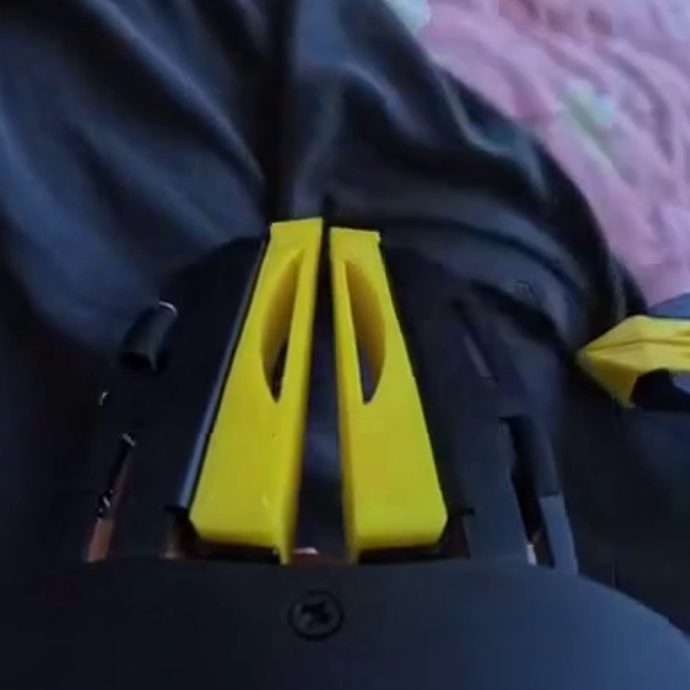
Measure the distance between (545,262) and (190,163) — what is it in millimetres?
182

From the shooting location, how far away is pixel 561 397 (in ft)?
0.83

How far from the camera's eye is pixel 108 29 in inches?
6.84

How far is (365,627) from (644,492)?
11.58 inches

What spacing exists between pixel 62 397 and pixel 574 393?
0.24 meters

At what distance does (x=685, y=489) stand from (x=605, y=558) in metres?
0.08

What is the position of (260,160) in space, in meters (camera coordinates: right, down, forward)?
(-0.038, -0.081, 0.208)

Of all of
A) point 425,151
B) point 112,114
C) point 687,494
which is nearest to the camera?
point 112,114

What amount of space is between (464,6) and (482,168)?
0.14 meters

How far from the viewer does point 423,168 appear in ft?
0.76

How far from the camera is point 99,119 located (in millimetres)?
177

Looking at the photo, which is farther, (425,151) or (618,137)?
(618,137)

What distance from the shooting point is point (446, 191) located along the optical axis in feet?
0.77

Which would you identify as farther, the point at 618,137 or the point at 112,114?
the point at 618,137

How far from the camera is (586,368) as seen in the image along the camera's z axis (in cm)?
24.9

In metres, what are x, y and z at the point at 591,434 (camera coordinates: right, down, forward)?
(0.137, 0.055, 0.263)

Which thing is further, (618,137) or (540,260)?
(618,137)

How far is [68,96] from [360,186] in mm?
138

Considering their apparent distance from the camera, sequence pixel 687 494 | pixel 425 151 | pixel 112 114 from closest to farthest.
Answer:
1. pixel 112 114
2. pixel 425 151
3. pixel 687 494

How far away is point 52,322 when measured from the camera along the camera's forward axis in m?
0.17

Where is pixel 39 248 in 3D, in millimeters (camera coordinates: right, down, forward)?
(-116, -31, 165)

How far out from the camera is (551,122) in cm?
29.0

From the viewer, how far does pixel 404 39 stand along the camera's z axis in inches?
9.16
